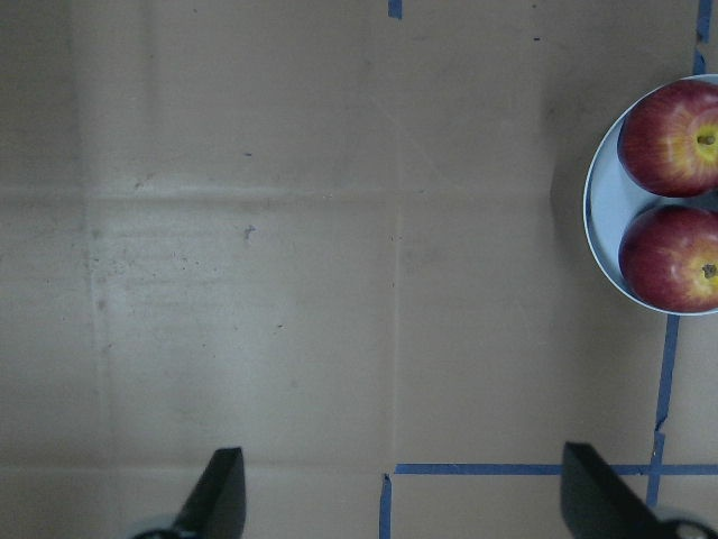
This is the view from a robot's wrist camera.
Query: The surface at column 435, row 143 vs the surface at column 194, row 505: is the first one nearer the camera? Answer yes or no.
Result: No.
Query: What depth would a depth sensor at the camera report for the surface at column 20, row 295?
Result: 0.424 metres.
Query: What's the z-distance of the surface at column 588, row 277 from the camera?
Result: 0.421 metres.
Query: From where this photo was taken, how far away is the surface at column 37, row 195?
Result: 0.411 metres.
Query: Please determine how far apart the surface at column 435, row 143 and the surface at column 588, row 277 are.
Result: 0.165 metres.
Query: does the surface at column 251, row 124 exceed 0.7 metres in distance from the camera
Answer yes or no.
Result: No.
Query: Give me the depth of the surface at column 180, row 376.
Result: 0.435 metres.
